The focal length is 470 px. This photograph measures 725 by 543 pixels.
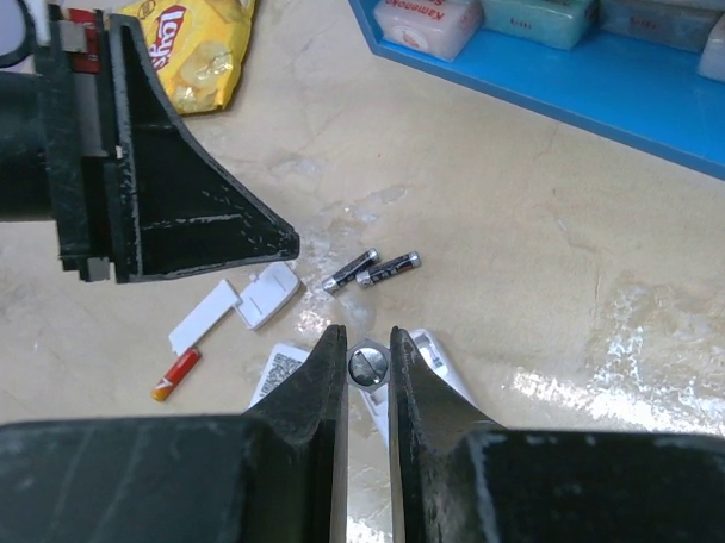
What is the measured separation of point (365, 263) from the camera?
314mm

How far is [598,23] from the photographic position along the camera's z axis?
30.1 centimetres

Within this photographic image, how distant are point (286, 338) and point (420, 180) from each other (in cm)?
14.3

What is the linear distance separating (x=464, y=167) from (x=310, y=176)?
0.390ft

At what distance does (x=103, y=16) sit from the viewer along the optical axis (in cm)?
16.4

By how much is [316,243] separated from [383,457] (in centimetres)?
15.3

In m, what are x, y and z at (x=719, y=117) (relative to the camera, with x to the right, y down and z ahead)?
(0.201, -0.087, 0.258)

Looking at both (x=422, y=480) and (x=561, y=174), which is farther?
(x=561, y=174)

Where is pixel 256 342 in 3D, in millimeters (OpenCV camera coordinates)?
(-73, 49, 327)

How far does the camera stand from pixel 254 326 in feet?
1.07

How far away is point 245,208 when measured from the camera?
213 millimetres

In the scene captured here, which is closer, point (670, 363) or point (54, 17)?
point (54, 17)

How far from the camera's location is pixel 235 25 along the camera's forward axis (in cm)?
44.0

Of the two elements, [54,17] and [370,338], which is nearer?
[54,17]

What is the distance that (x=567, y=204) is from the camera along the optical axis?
0.28 metres

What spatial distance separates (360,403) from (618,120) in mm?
231

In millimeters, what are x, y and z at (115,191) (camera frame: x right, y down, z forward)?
(-91, -30, 175)

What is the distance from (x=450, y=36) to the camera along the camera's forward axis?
0.33 metres

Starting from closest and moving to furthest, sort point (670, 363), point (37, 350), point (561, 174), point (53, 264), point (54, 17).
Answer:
point (54, 17) → point (670, 363) → point (561, 174) → point (37, 350) → point (53, 264)

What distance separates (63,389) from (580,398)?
380 mm

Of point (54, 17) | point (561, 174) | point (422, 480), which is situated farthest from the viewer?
point (561, 174)

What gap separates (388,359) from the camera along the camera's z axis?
125mm

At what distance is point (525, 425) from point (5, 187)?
0.830 feet
